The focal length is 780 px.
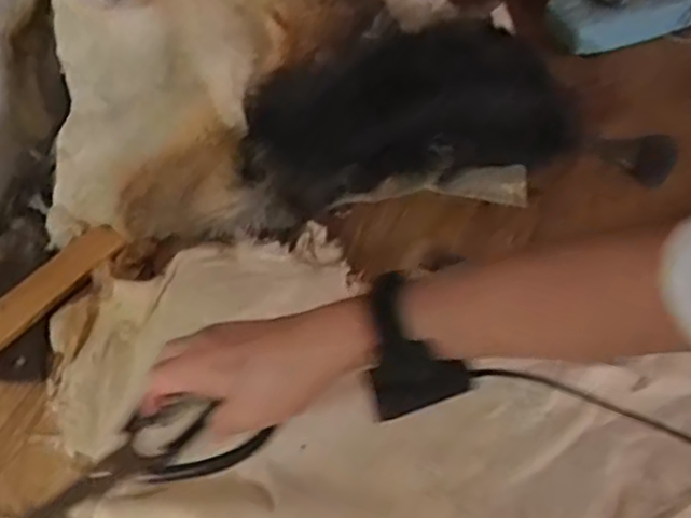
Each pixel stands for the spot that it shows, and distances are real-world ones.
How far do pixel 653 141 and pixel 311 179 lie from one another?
1.249 ft

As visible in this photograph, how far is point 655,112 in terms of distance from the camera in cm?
90.6

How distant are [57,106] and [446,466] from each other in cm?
59.1

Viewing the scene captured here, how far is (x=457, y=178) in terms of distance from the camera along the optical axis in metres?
0.781

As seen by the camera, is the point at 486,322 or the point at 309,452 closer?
the point at 486,322

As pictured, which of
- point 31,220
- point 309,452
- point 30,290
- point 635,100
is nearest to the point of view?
point 309,452

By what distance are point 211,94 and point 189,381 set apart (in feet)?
1.158

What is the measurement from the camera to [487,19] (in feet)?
2.920

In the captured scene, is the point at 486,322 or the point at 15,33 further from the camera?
the point at 15,33

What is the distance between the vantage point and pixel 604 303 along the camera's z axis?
440 millimetres

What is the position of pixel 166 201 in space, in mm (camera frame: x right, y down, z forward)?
(-178, -57, 771)

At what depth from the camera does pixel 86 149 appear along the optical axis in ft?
2.466

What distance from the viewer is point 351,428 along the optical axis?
608 millimetres

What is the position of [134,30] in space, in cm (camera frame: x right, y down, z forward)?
(-20.0, -21.5, 73.9)

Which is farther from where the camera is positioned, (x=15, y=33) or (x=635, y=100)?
(x=635, y=100)

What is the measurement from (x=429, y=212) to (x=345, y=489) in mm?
330

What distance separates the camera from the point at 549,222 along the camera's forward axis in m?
0.811

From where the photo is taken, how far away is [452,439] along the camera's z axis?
23.71 inches

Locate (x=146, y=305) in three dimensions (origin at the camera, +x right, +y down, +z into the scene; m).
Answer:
(-0.184, 0.043, 0.710)

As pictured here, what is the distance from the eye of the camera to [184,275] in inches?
28.06

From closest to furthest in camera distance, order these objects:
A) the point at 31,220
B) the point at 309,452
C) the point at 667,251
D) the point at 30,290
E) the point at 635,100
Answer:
the point at 667,251, the point at 309,452, the point at 30,290, the point at 31,220, the point at 635,100

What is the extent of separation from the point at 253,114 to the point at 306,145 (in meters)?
0.059

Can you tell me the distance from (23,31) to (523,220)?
0.553 meters
